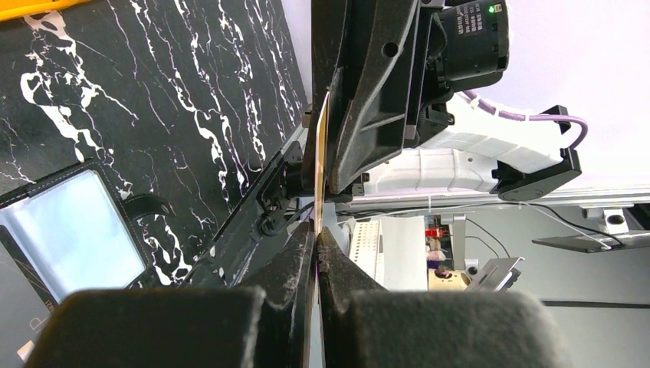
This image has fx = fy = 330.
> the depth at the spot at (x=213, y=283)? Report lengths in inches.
15.1 inches.
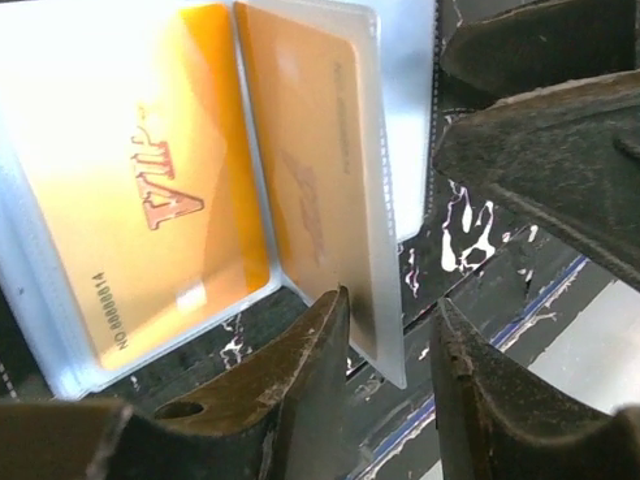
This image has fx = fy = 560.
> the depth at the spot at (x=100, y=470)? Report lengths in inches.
1.5 inches.
